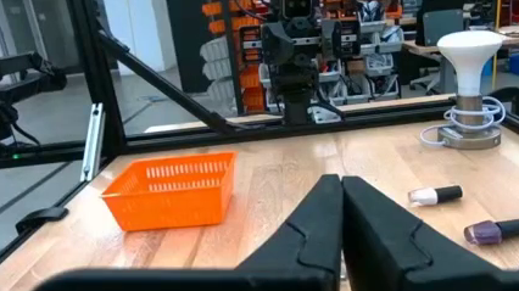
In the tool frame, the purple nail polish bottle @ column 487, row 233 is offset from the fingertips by 6.8 inches right, 7.1 inches down and 8.7 inches forward.
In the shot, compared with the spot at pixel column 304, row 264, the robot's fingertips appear higher.
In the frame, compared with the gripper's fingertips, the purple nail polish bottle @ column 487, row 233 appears lower.
